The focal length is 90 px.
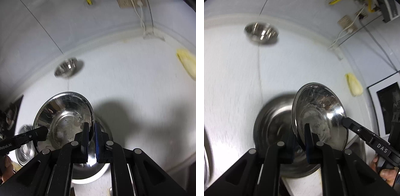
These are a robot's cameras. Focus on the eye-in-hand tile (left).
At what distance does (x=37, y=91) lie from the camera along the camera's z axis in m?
0.475

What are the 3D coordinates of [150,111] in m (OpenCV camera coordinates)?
(0.138, 0.034, 0.214)

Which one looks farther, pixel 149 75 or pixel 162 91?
pixel 149 75

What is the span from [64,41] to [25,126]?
1.592 feet

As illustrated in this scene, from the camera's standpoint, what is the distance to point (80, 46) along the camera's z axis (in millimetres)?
456

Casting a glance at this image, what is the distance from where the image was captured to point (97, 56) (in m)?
0.410

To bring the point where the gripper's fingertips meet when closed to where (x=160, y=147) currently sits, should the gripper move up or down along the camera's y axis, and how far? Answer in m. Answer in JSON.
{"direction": "down", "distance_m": 0.073}

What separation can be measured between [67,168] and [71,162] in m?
0.012

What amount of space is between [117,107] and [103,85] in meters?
0.096

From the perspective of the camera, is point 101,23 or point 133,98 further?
point 101,23

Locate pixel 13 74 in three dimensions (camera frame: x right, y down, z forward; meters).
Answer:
(-0.623, -0.189, 0.455)

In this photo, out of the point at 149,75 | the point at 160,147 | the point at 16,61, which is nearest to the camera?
the point at 160,147

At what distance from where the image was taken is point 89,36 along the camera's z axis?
42.1 cm

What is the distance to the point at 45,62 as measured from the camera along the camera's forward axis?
48.9cm

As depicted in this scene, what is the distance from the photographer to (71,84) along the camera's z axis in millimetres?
372

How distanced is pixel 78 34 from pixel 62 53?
0.497 ft

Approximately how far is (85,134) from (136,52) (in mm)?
386

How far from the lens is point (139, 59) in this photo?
31.6 cm

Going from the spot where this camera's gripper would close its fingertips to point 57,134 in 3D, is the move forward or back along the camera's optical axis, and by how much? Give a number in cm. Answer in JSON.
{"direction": "forward", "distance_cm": 3.2}

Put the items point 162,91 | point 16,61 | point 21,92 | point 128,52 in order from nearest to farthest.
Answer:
point 162,91
point 128,52
point 16,61
point 21,92

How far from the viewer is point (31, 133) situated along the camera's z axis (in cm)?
13.2

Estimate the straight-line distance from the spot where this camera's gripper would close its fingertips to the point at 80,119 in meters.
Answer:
0.036

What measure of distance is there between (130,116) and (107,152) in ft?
0.578

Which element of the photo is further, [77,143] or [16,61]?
[16,61]

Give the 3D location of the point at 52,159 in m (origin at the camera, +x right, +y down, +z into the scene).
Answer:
(-0.037, 0.052, 0.057)

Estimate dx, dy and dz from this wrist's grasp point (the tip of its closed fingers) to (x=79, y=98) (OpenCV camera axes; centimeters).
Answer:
(-2.0, -4.1, 2.6)

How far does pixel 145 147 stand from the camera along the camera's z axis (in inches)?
6.87
